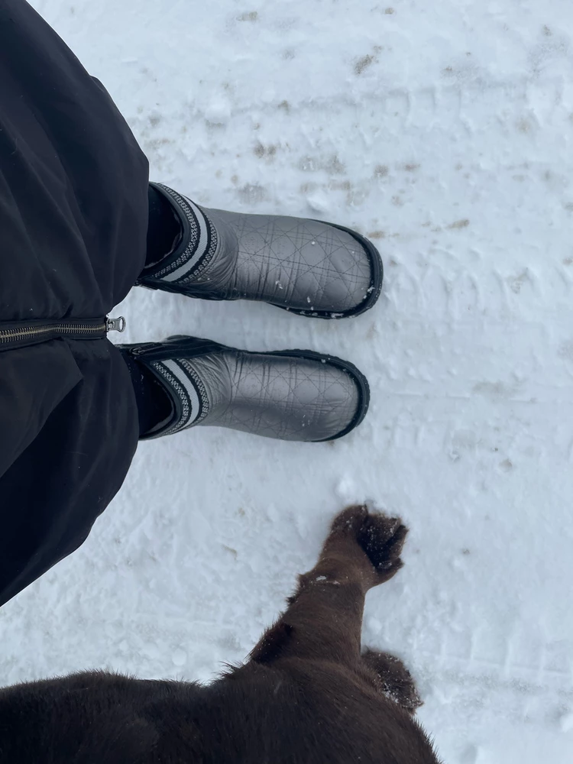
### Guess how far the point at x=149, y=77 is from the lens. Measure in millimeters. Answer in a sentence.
Judging by eye, the point at x=149, y=77 is 828 mm from the camera.

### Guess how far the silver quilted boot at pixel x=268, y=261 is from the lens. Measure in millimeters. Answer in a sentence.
Judging by eye, the silver quilted boot at pixel x=268, y=261 is 738 mm from the camera.

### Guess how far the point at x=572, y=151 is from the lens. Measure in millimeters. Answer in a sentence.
Judging by eye, the point at x=572, y=151 is 742 mm from the camera.

